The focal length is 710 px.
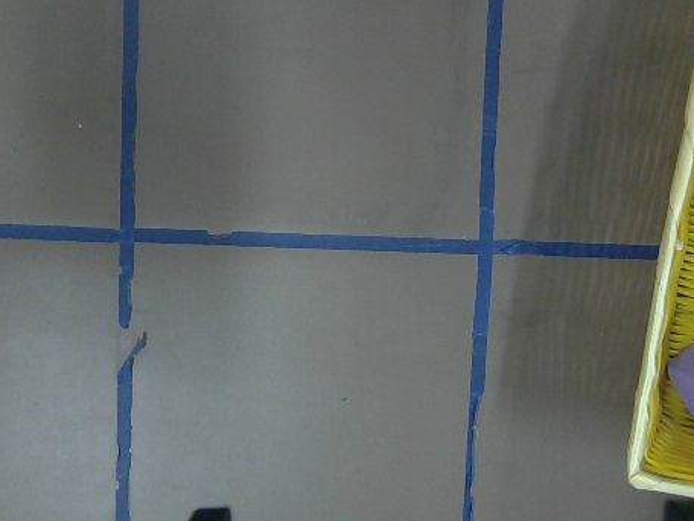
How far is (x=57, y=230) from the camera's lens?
49.3 centimetres

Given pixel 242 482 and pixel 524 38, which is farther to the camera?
pixel 242 482

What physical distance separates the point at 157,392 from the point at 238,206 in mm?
141

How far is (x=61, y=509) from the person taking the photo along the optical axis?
20.02 inches

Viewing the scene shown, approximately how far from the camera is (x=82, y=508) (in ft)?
1.666

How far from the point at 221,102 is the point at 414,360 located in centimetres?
21.9

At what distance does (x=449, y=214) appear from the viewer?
480 mm

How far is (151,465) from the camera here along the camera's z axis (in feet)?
1.650

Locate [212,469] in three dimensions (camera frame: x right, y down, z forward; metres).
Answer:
(-0.094, 0.147, 0.501)

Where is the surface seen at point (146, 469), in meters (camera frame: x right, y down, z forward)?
(-0.140, 0.147, 0.503)

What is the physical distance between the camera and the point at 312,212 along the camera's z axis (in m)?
0.484

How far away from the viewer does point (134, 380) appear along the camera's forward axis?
19.63 inches

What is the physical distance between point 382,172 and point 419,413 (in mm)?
169

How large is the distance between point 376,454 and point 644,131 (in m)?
0.289

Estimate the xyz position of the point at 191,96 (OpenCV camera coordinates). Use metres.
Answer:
(-0.104, -0.109, 0.481)

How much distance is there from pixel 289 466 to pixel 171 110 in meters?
0.258

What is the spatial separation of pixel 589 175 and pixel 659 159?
4.9 centimetres

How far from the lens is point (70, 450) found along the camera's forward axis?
505mm

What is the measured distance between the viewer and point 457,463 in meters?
0.493
